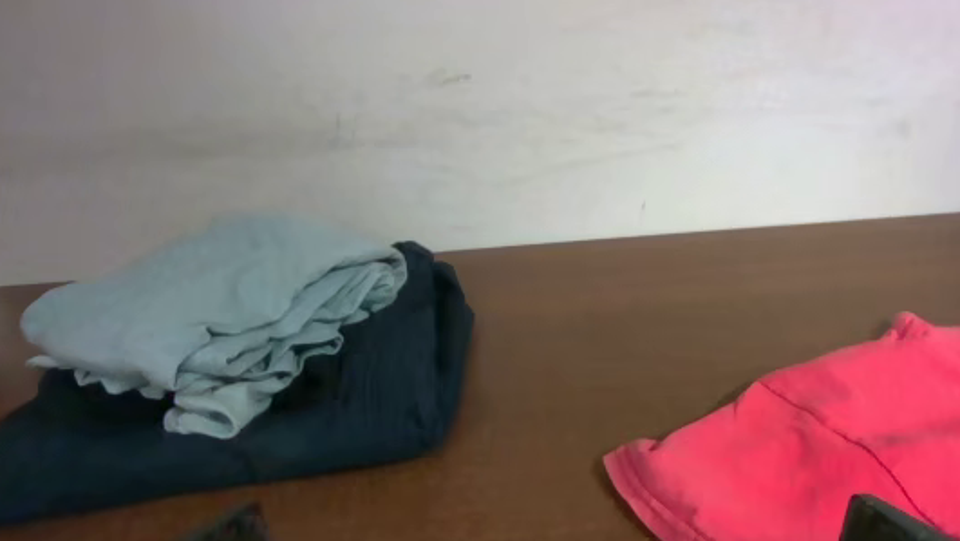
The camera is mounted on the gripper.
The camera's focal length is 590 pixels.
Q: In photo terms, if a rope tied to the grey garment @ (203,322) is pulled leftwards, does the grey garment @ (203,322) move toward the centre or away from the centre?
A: away from the centre
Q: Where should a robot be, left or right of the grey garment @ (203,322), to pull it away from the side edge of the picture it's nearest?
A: right
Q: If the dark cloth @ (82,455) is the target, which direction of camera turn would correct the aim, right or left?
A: left
